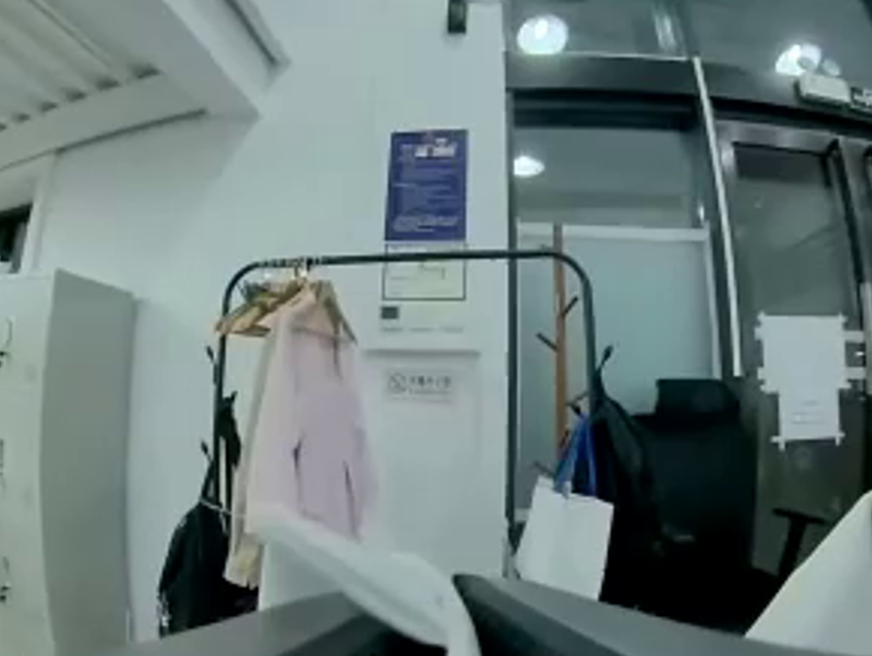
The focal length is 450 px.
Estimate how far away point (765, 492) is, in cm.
168.9
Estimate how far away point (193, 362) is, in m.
1.66
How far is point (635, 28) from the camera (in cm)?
210.5
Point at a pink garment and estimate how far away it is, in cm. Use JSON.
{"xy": [308, 458], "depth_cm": 103.4}
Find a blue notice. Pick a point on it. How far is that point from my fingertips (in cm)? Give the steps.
Where the fingertips would meet: at (478, 569), depth ≈ 11.0 cm
Blue notice: at (428, 197), depth ≈ 161.1 cm
Forward = object depth - fingertip depth = 161.1 - 11.0 = 150.1 cm
Right of the fingertips ≈ -7.6 cm
Down from the fingertips ≈ -65.0 cm
Total distance = √(forward² + right² + down²) = √(150.1² + (-7.6)² + (-65.0)²) = 163.7 cm
